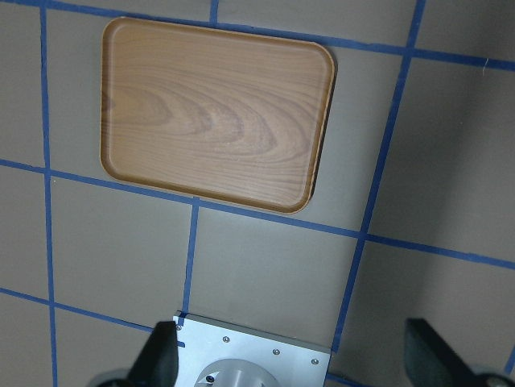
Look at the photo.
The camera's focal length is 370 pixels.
How far above or below the gripper's pointing line is the tray at (215, 113) in the wrist camera image? Use millimetres.
=> Up: 130 mm
how far is the tray at (215, 113) off the gripper centerline, left or right? Use millimetres.
=> Left: 72 mm
how far forward along the approach axis is the tray at (215, 113) relative to the finger tips
Use millimetres.
=> Roughly 352 mm
